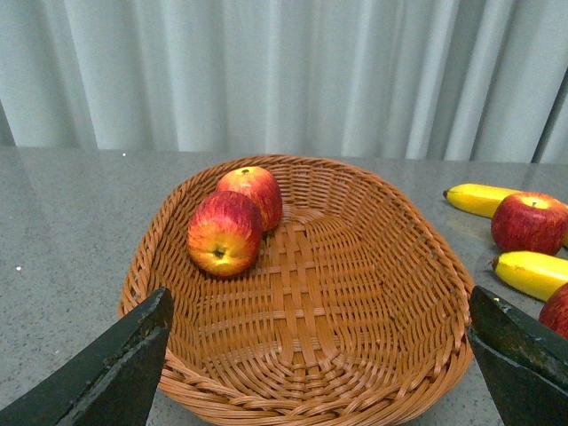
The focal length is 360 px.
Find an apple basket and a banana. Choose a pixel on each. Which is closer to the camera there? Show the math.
Apple basket: pixel (340, 330), depth ≈ 27.0 cm
Banana: pixel (533, 272), depth ≈ 32.1 cm
Comparison: 27.0 < 32.1
Closer to the camera: apple basket
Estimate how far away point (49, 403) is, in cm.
6.0
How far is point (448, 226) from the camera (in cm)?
44.0
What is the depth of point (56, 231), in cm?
40.7
